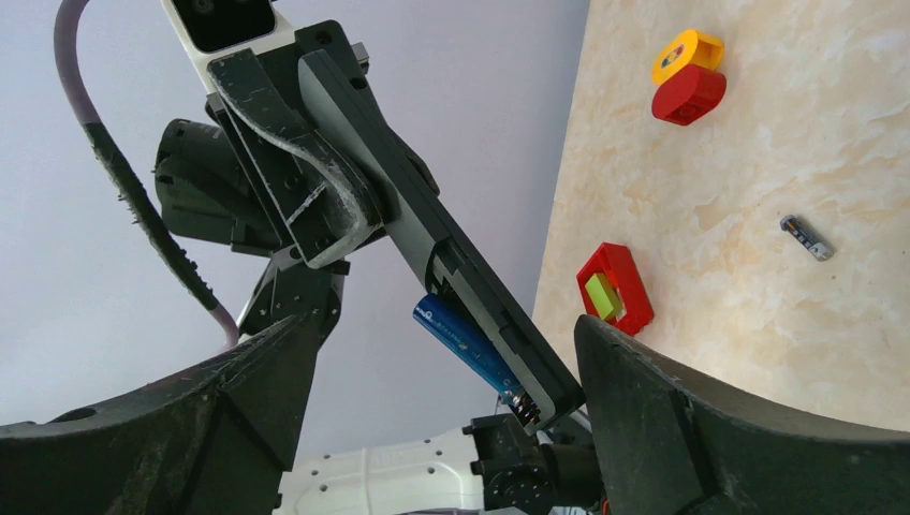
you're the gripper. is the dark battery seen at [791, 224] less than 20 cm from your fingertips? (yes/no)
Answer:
no
